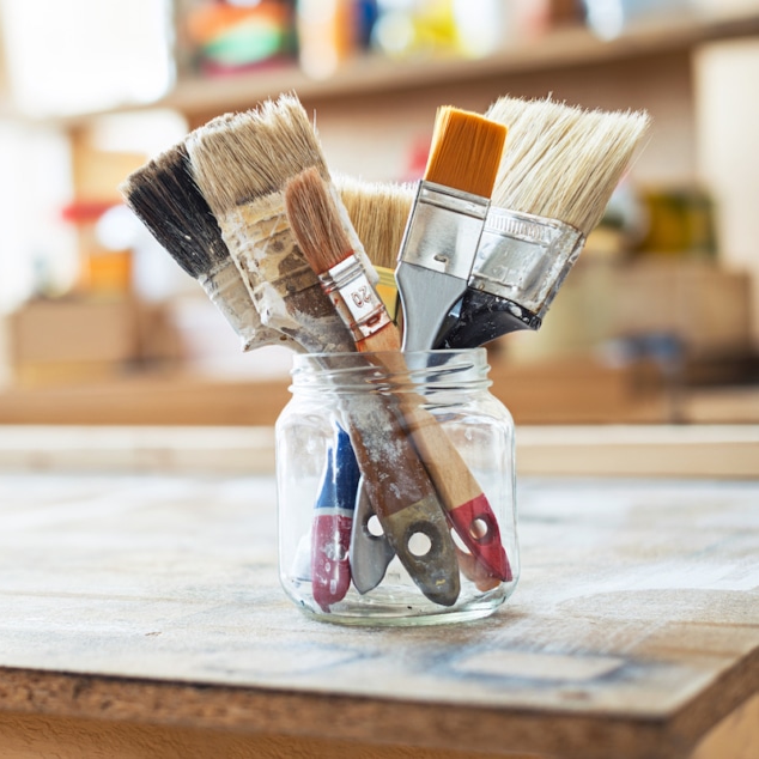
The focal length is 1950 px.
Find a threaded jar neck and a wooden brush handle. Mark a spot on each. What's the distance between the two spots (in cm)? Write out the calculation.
Threaded jar neck: pixel (390, 372), depth ~ 82.5 cm
Wooden brush handle: pixel (445, 468), depth ~ 81.6 cm
Gap across the image ~ 4.6 cm
Depth gap = 82.5 - 81.6 = 0.9 cm
Straight-line distance = sqrt(gap across the image**2 + depth gap**2) = sqrt(4.6**2 + 0.9**2) = 4.7 cm
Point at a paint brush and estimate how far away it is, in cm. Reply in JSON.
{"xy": [291, 283], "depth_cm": 83.3}
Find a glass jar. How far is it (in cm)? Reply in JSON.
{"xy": [395, 487], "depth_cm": 81.5}
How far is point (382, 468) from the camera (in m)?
0.819
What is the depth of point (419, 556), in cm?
81.9
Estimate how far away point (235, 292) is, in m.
0.860
